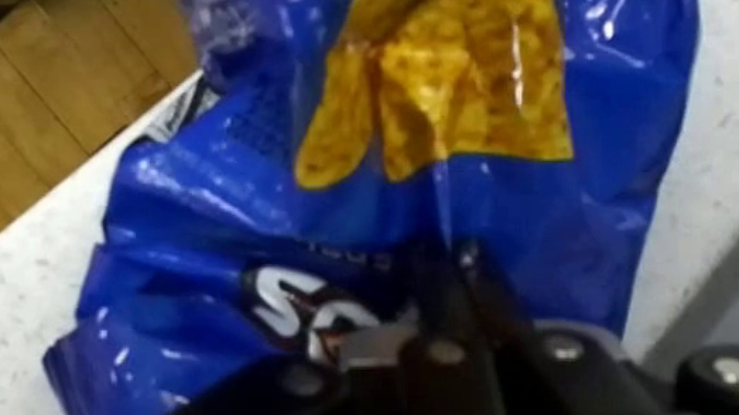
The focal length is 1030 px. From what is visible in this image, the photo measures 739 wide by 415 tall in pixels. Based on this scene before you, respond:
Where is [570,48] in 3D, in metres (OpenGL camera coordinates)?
(0.030, 0.024, -0.160)

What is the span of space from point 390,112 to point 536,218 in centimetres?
2.8

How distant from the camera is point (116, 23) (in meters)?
1.043

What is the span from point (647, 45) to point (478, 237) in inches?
1.54

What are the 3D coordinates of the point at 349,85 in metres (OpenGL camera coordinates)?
(-0.003, 0.019, -0.158)

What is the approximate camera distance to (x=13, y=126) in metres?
1.065

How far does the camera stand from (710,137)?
22.2 cm

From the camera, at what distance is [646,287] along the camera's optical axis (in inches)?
9.02

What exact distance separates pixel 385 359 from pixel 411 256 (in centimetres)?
3.4

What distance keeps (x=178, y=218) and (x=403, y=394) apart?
0.209ft

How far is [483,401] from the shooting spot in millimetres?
110

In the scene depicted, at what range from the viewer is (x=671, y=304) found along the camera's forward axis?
0.230 meters

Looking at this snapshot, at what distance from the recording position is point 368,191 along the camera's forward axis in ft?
0.528

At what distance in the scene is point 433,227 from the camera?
0.160 m

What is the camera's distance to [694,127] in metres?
0.221

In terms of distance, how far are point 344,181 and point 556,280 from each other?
3.8 centimetres

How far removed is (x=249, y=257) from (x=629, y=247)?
0.203 ft

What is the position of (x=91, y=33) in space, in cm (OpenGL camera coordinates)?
(-28.9, 18.1, -104.4)
